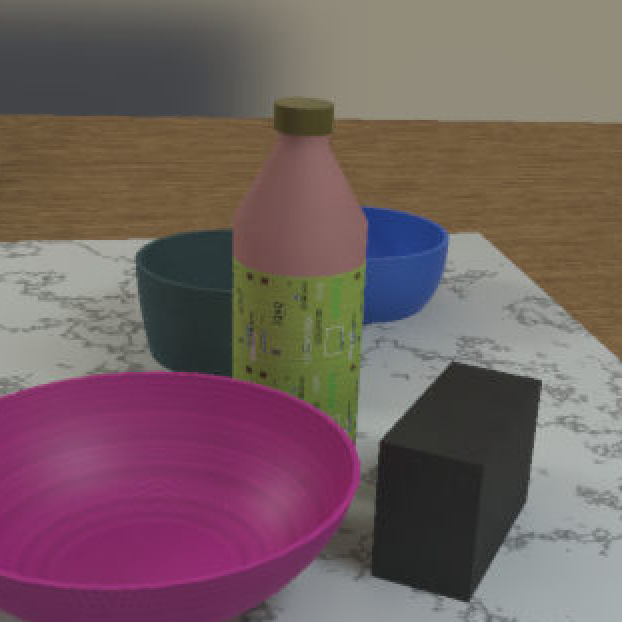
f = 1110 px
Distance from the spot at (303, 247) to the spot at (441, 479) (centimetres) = 14.0
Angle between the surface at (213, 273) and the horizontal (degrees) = 83
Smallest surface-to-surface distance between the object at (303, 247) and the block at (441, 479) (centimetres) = 5.2
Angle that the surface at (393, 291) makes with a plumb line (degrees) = 11
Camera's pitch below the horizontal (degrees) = 21
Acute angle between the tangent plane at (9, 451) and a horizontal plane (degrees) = 60
